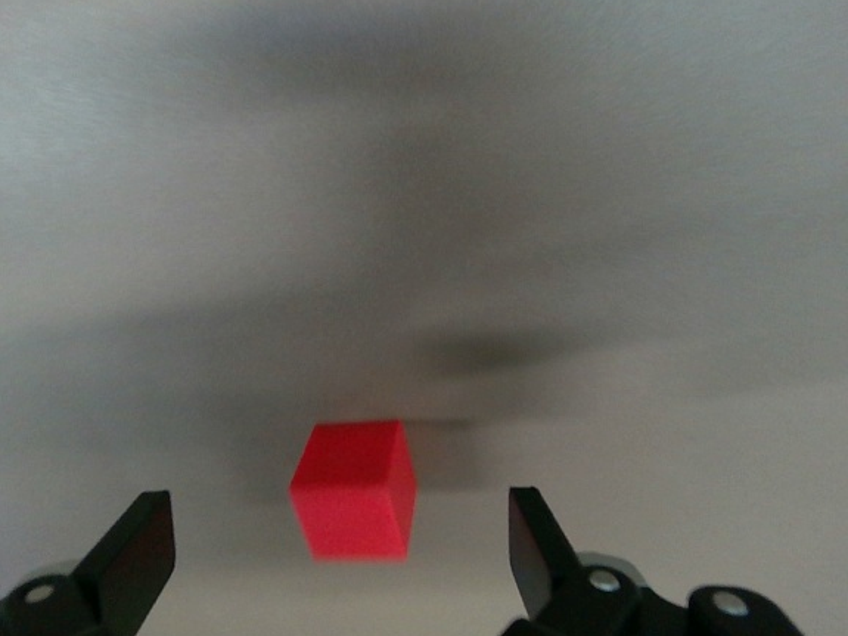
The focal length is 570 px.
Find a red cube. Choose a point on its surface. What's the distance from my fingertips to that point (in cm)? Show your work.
Where the fingertips would meet: at (342, 499), depth ≈ 16.4 cm
Red cube: at (354, 477), depth ≈ 19.5 cm
Ahead = object depth - fingertip depth = 19.5 - 16.4 = 3.1 cm
Right of the fingertips ≈ 0.2 cm
Down from the fingertips ≈ 0.4 cm
Straight-line distance = sqrt(ahead^2 + right^2 + down^2) = sqrt(3.1^2 + 0.2^2 + 0.4^2) = 3.1 cm
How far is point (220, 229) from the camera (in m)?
0.193
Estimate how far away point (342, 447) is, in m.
0.210
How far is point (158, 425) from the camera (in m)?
0.240
